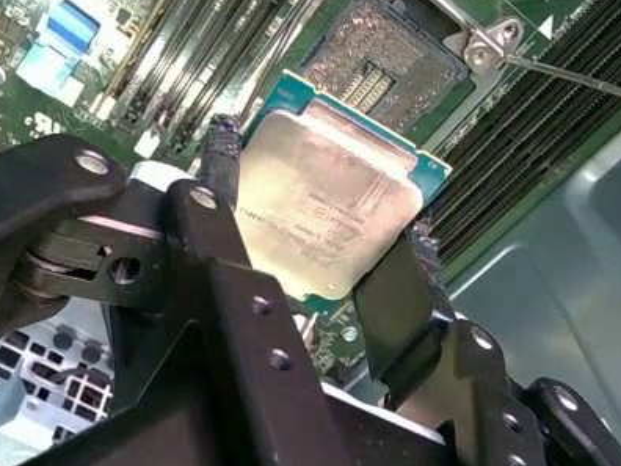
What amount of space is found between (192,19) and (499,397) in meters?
0.17

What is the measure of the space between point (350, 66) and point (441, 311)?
0.427 feet

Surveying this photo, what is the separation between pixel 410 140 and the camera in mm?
251

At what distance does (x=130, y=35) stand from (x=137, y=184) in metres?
0.13

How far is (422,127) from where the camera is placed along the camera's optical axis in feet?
0.81

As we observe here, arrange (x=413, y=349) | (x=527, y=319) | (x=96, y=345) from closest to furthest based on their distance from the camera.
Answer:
(x=413, y=349), (x=527, y=319), (x=96, y=345)

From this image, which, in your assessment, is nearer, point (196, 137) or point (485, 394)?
point (485, 394)

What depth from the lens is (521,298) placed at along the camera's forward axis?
251 mm

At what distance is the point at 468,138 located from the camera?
0.25 metres

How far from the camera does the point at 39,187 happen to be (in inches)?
3.51

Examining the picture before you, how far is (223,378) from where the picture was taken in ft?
0.24

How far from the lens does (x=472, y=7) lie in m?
0.22

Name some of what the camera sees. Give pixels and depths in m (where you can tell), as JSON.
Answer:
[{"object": "cpu", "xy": [331, 200], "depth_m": 0.144}, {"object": "thin wire lever", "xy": [579, 79]}]

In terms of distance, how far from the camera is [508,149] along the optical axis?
25.0 cm

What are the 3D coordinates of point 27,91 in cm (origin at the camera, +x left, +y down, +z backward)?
(11.1, -5.5, -23.7)

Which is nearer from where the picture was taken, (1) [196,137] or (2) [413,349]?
(2) [413,349]

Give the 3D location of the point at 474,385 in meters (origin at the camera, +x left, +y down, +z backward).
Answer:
(-0.026, 0.024, -0.101)

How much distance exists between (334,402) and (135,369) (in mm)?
33
